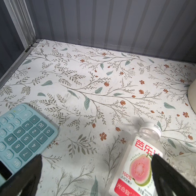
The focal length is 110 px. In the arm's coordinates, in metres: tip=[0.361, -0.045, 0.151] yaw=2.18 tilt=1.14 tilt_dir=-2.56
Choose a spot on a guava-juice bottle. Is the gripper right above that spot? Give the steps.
Guava-juice bottle: pixel (139, 163)
Spot straight below the gripper: (89, 178)
Gap right in the picture: about 0.079 m
Gap up in the picture: about 0.016 m
Picture right, in the arm's axes = (cos(yaw), sin(yaw)) = (cos(2.18), sin(2.18)) = (-0.572, 0.820)
Picture up, in the arm's axes = (-sin(yaw), cos(yaw)) = (-0.820, -0.572)
Move = gap right * picture right + gap up * picture up = 0.079 * (-0.572, 0.820) + 0.016 * (-0.820, -0.572) = (-0.058, 0.056) m
Goal = tip + move = (0.361, -0.045) + (-0.058, 0.056) = (0.303, 0.011) m
Length of the move = sqrt((-0.058)^2 + 0.056^2) = 0.081 m
Lined up (within 0.02 m)? 0.081 >= 0.02, so no
